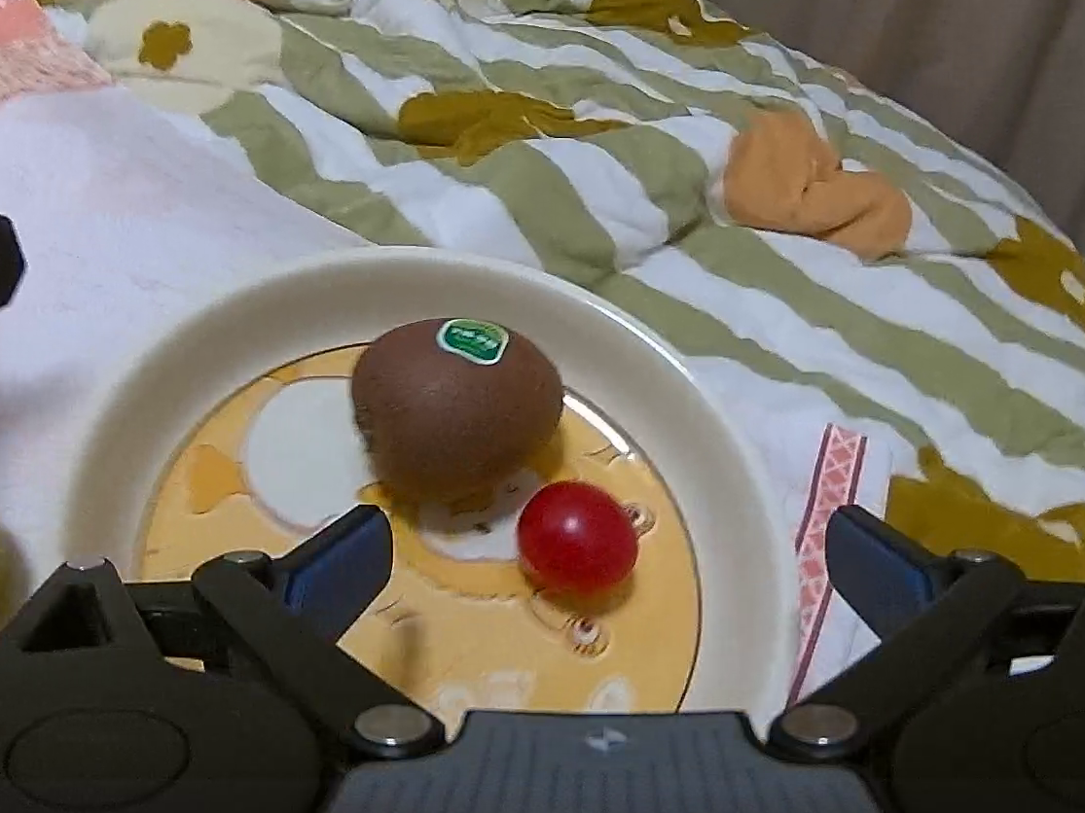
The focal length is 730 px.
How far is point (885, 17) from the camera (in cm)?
107.9
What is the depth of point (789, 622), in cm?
17.7
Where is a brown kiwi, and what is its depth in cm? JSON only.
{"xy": [455, 413], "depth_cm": 18.8}
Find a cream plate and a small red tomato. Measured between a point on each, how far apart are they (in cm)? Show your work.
Cream plate: pixel (138, 367), depth ≈ 17.7 cm
Small red tomato: pixel (579, 533), depth ≈ 18.7 cm
Gap in the image plane ≈ 13.4 cm
Depth gap = 18.7 − 17.7 = 1.0 cm
Distance = √(gap in the image plane² + depth gap²) = √(13.4² + 1.0²) = 13.4 cm
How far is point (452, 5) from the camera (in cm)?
88.3
